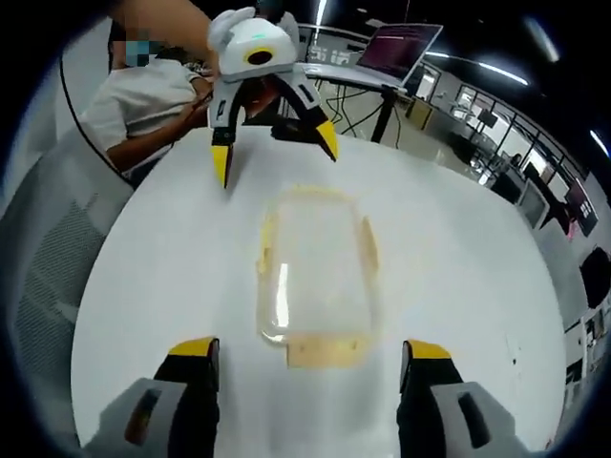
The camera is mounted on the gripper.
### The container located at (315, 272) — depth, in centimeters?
about 18.5 centimeters

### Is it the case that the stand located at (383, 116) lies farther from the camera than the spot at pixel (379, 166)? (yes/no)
yes

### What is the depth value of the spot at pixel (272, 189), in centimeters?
about 25.0 centimeters

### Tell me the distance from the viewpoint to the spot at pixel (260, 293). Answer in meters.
about 0.165 meters

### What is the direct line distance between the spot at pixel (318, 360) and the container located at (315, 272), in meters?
about 0.080 meters

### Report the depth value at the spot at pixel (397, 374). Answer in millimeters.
about 135 millimeters

